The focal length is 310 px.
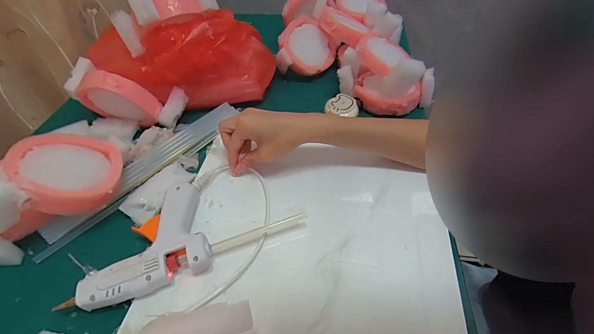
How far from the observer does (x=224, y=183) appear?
1.243 feet

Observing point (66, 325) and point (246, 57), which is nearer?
point (66, 325)

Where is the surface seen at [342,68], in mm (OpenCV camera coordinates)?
(70, -152, 470)

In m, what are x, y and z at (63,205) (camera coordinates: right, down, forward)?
(-0.232, 0.039, 0.308)

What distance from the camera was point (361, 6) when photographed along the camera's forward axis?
58.9 cm

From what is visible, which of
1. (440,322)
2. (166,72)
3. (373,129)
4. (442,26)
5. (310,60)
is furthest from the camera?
(442,26)

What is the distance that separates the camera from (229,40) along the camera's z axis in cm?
44.6

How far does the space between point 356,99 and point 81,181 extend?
366mm

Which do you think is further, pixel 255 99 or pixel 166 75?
pixel 255 99

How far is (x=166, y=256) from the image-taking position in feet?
0.96

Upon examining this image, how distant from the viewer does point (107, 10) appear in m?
0.67

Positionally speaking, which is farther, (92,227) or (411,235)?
(92,227)

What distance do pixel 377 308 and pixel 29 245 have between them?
371 mm

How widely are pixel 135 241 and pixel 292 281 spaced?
181 millimetres

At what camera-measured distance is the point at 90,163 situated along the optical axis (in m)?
0.35

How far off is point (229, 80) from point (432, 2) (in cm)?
85.4

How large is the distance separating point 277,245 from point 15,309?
25.7 cm

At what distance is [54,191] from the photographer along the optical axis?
0.987 ft

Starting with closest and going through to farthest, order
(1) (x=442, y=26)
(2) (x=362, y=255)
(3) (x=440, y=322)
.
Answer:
(3) (x=440, y=322) < (2) (x=362, y=255) < (1) (x=442, y=26)

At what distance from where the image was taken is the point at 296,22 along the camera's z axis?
1.703ft

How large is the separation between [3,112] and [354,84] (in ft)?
2.00

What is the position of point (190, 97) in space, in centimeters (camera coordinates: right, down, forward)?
(-16.4, -10.7, 47.5)

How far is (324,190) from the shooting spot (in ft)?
1.20
